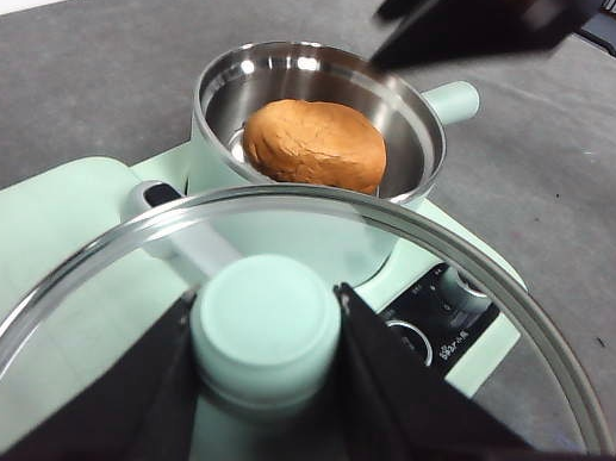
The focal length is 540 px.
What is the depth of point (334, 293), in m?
0.11
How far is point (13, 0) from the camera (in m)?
0.59
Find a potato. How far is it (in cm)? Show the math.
Position in the image: (313, 145)
Endpoints: (242, 133), (386, 153)
Size in pixels = √((386 − 242)² + (153 − 133)²) = 145 px
Actual size ≈ 9.1 cm
Distance from the camera = focal length × actual size / size in pixels = 540 × 9.1 / 145 = 33.9 cm
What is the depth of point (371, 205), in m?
0.19
